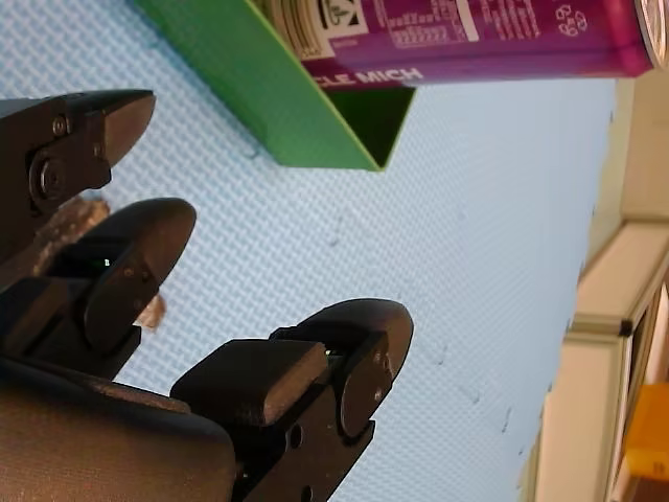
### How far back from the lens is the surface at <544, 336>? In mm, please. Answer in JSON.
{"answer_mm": 442}

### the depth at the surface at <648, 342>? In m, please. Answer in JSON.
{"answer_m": 1.099}

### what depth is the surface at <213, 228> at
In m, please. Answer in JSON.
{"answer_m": 0.244}

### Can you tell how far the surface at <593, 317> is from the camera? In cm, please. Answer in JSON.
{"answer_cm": 105.8}

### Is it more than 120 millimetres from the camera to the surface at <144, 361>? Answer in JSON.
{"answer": true}

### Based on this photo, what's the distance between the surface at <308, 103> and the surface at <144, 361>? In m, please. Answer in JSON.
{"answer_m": 0.094}

